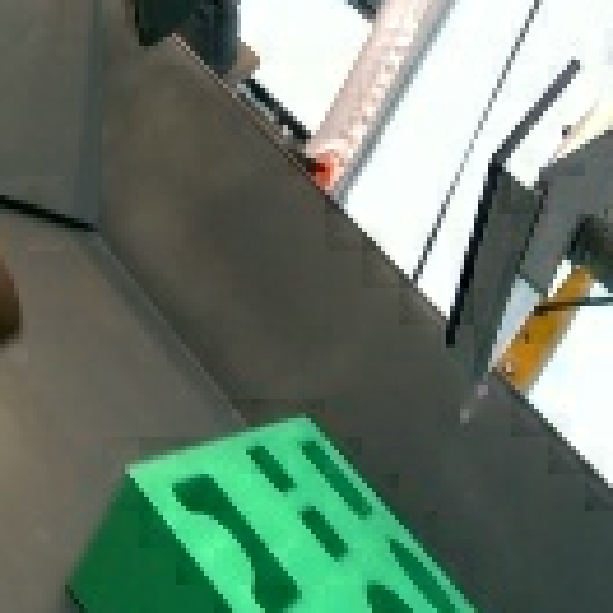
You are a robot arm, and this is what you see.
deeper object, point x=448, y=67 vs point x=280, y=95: point x=280, y=95
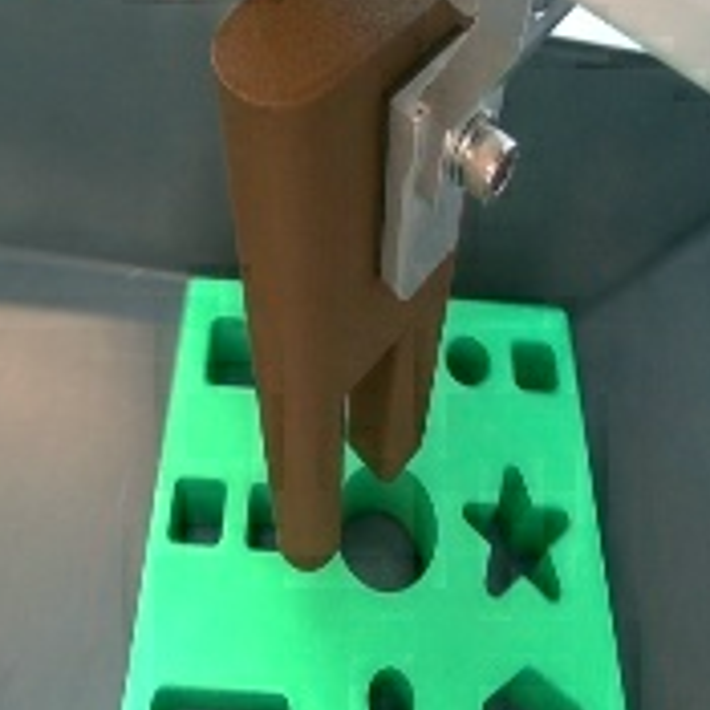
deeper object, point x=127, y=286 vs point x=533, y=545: point x=127, y=286
